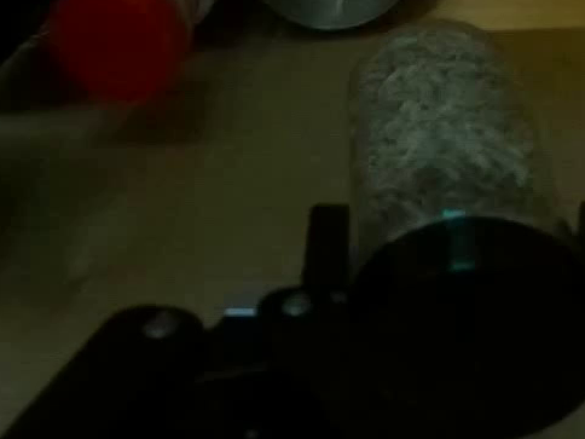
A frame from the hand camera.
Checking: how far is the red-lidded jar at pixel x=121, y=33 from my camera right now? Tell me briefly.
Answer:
35.8 cm or so.
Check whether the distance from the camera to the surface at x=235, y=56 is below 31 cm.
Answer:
Nope
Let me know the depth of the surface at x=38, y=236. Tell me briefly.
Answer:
36.8 cm or so.
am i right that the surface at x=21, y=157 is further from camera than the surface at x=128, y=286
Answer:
Yep
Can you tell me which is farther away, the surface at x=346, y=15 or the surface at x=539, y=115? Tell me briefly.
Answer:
The surface at x=346, y=15.
